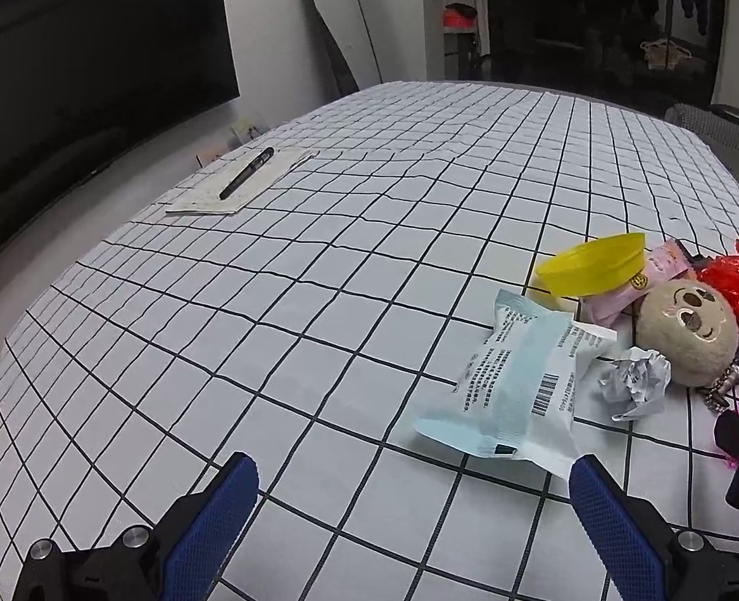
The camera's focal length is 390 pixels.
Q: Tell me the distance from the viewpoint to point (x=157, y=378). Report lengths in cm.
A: 22.6 cm
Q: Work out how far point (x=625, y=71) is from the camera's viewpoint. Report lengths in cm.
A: 244.7 cm
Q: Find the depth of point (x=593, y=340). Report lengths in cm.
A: 16.9 cm
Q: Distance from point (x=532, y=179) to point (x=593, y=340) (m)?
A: 0.270 m
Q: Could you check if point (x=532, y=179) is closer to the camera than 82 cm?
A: Yes
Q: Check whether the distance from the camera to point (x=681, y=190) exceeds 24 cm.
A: Yes
